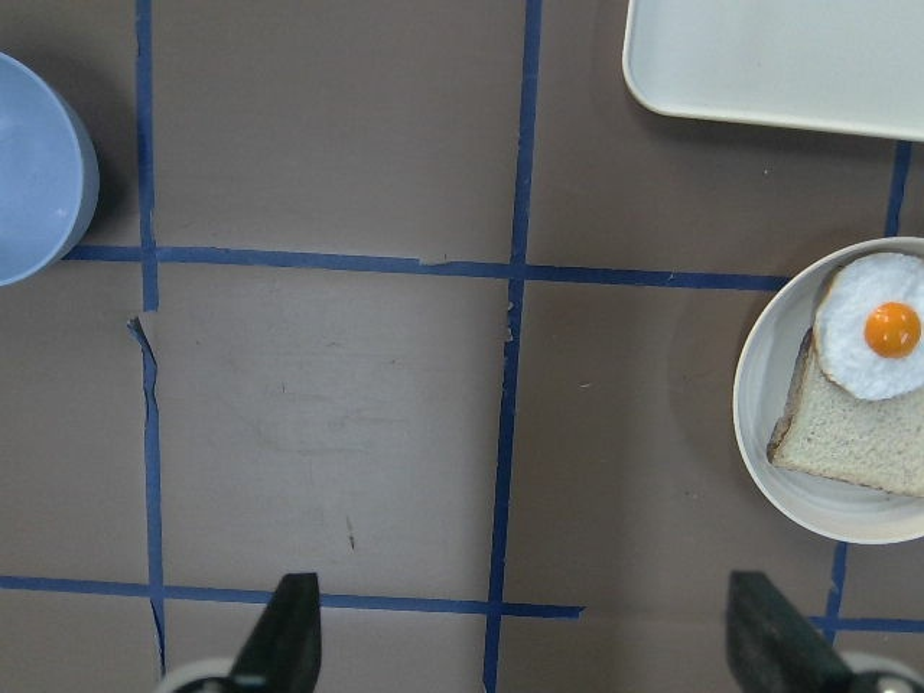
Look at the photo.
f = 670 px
What vertical offset, in the gripper frame, lies between the blue bowl located at (x=49, y=173) and the gripper's approach axis (inches)?
Estimate: 5.4 inches up.
What vertical correction in the tool frame aligns the tool tip with the fried egg located at (x=871, y=311) (inches)?
A correction of 2.1 inches up.
Need to know: does aligning with the fried egg located at (x=871, y=311) require a leftward move of the jaws? (yes/no)
no
camera to the blue bowl located at (x=49, y=173) distance pls
(Unit: inches)
The camera is 16.5 inches from the blue bowl located at (x=49, y=173).
what's the forward distance to the fried egg located at (x=871, y=311) from the fingertips along the approach axis
(Unit: inches)
Roughly 10.2 inches ahead of the tips.
